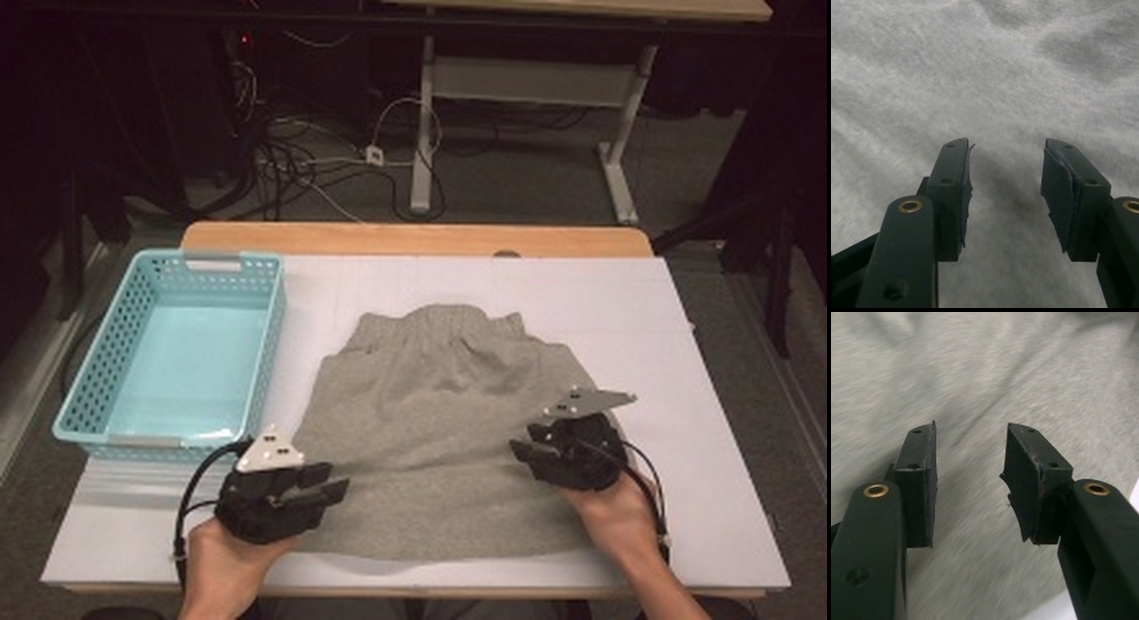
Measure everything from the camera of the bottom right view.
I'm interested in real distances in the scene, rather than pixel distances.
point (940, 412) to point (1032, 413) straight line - 0.064 m
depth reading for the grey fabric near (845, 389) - 0.164 m
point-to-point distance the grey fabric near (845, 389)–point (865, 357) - 0.030 m
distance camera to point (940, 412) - 0.175 m
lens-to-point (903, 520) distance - 0.074 m
